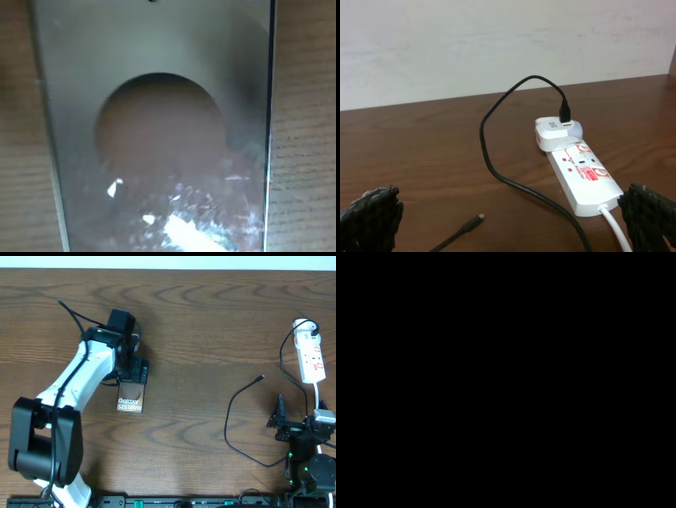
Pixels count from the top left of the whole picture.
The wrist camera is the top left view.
Length of the straight line joining the spot at <301, 224> and the spot at <220, 167>? [centimetres] Round it. Answer in JSON.
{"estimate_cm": 5}

Camera distance of the phone at <155, 158>? [centimetres] Round it. Answer in JSON.
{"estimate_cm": 14}

I'd like the distance from the camera to the spot at <301, 224>. [centimetres] Round it. Answer in JSON.
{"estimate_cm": 16}

Tell me the distance from the viewpoint to the spot at <210, 42>. [centimetres] Round it. Answer in JSON.
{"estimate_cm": 13}

